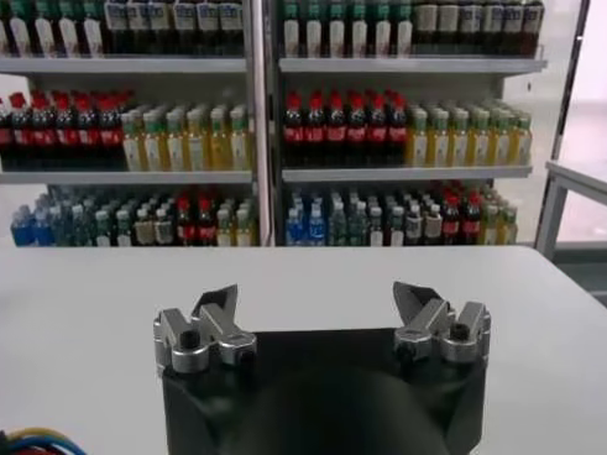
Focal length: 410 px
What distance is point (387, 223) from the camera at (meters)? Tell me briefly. Estimated at 1.50m.
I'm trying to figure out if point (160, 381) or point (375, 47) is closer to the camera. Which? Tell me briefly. Should be point (160, 381).
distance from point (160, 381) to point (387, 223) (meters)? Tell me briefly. About 1.22m.
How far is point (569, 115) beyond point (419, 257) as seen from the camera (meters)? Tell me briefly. 1.34m more distance.
